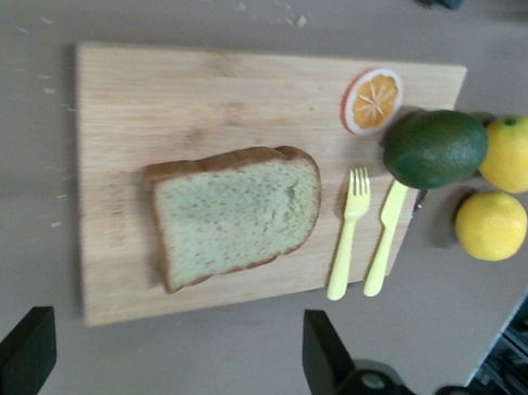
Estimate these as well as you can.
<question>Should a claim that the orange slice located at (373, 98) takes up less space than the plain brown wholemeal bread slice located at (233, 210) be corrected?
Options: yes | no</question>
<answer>no</answer>
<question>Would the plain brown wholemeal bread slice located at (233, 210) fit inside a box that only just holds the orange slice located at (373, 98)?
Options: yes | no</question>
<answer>no</answer>
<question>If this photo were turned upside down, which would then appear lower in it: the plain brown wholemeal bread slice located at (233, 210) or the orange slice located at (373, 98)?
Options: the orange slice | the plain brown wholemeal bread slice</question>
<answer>the orange slice</answer>
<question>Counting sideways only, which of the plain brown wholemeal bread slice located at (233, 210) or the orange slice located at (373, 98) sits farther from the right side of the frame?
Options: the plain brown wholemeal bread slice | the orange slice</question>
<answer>the plain brown wholemeal bread slice</answer>
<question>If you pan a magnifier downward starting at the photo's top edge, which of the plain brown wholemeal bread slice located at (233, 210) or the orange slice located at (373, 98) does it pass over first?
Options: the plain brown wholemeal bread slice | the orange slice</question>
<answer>the orange slice</answer>
